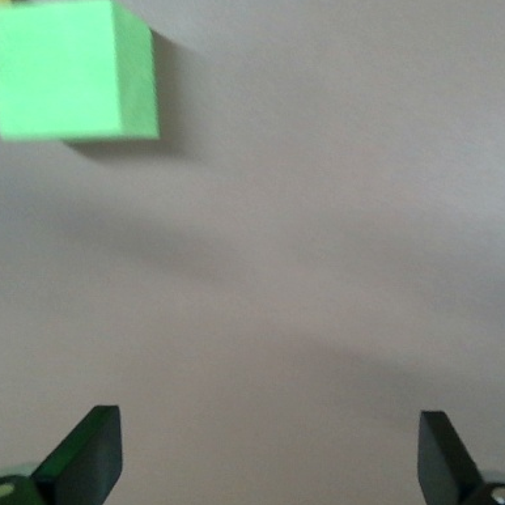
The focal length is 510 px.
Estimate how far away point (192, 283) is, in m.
0.32
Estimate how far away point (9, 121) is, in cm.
23.7
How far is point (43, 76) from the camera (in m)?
0.23
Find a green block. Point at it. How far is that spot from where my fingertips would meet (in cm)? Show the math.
Where the fingertips would meet: pixel (270, 436), depth ≈ 16.4 cm
Green block: pixel (72, 72), depth ≈ 23.3 cm
Ahead = object depth - fingertip depth = 23.3 - 16.4 = 6.9 cm
Right of the fingertips ≈ -9.6 cm
Down from the fingertips ≈ -14.2 cm
Total distance = √(ahead² + right² + down²) = √(6.9² + (-9.6)² + (-14.2)²) = 18.5 cm
